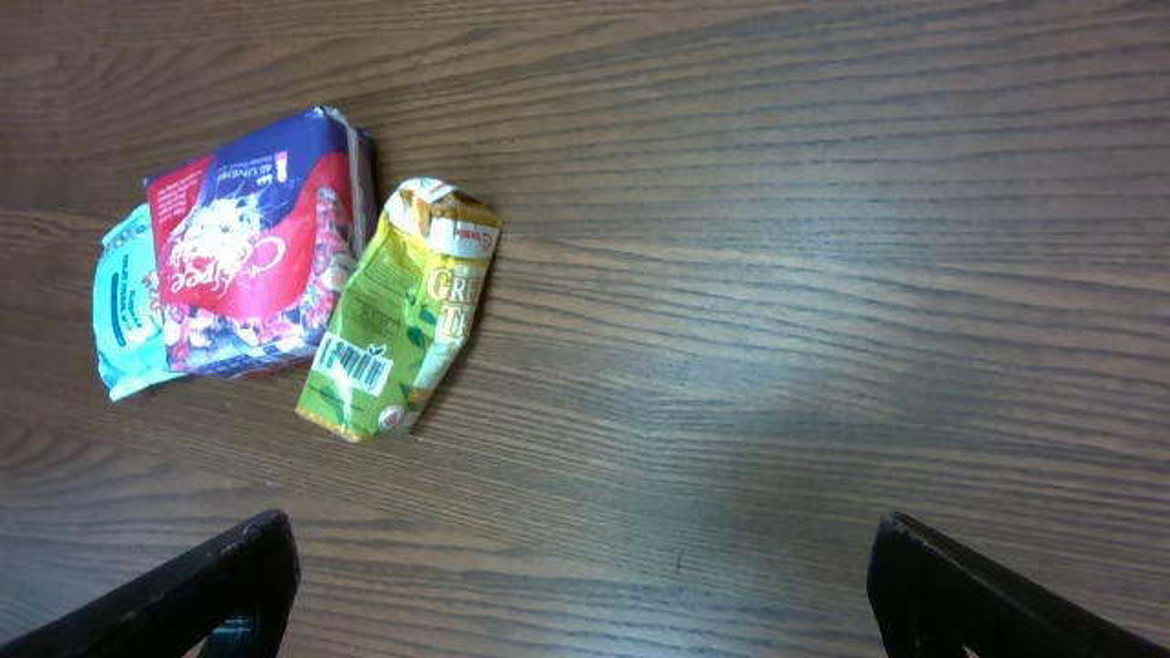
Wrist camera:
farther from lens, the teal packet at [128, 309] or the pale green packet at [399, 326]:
The teal packet
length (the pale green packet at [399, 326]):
13.1 cm
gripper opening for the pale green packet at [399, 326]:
6.4 cm
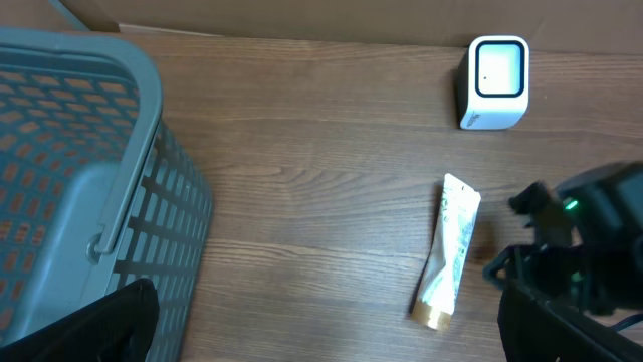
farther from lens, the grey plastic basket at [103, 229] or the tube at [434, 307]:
The tube
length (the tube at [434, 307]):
21.2 cm
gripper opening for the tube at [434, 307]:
4.7 cm
